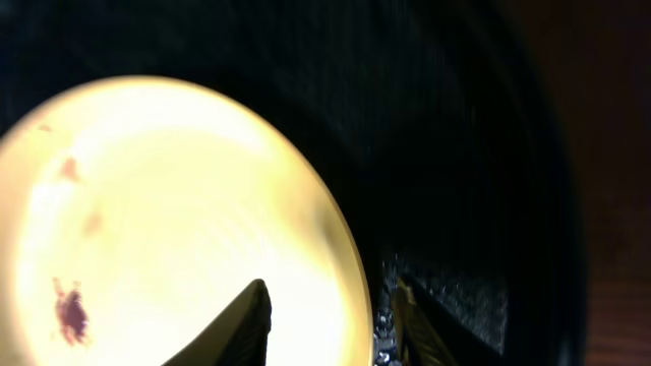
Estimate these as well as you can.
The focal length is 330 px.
remaining end effector advance to the yellow plate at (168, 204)?
[A] 1.9 cm
[B] 4.2 cm
[C] 9.1 cm
[D] 0.9 cm
[B] 4.2 cm
Could you tell me how far to the left or right the yellow plate is from the fingers?
[A] right 6.1 cm
[B] left 6.1 cm
[B] left 6.1 cm
vertical offset, wrist-cam image, gripper line to the yellow plate
Give it in cm.
Up 0.9 cm.
